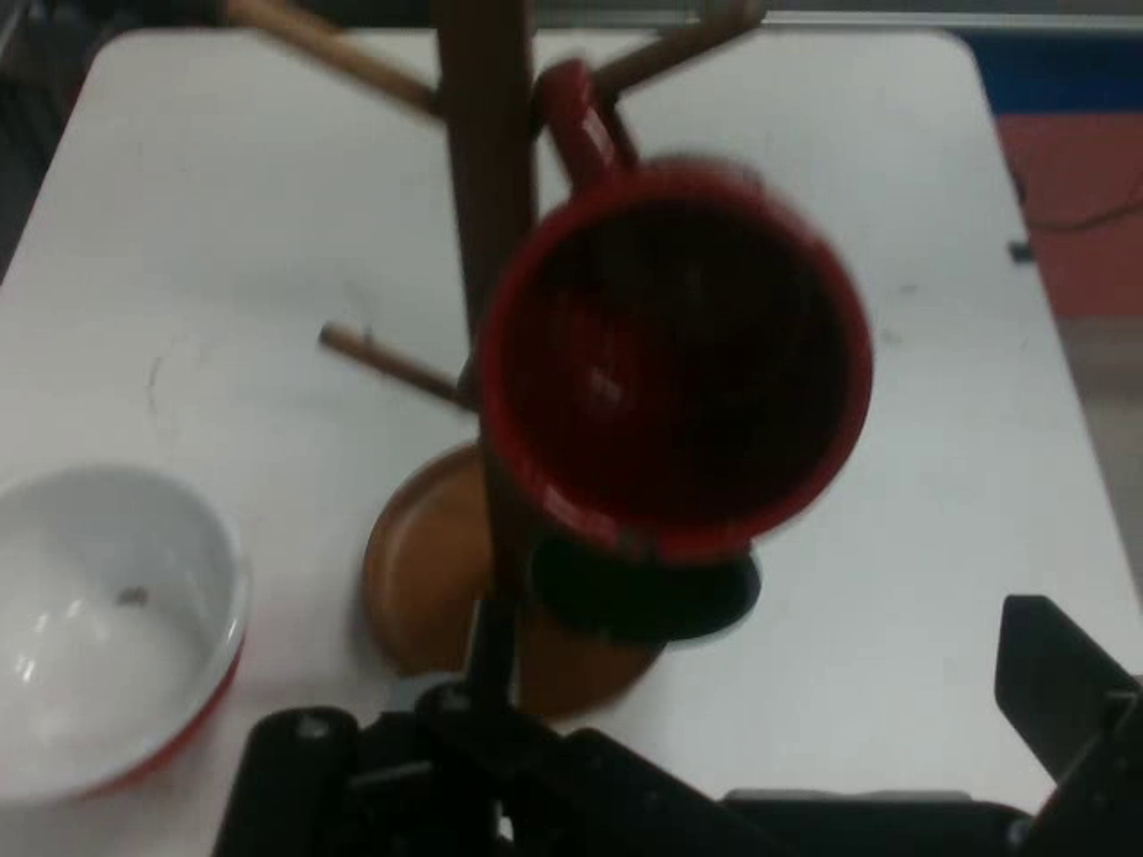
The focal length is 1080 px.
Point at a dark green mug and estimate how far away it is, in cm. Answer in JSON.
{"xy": [645, 593], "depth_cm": 42.7}
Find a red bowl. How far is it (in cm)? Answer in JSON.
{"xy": [106, 627], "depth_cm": 50.1}
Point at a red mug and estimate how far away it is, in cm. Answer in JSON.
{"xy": [674, 357], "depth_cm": 36.3}
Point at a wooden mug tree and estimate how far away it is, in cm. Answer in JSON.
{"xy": [486, 215], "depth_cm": 30.3}
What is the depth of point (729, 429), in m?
0.350
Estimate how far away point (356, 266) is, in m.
0.651
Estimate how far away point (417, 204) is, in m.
0.683
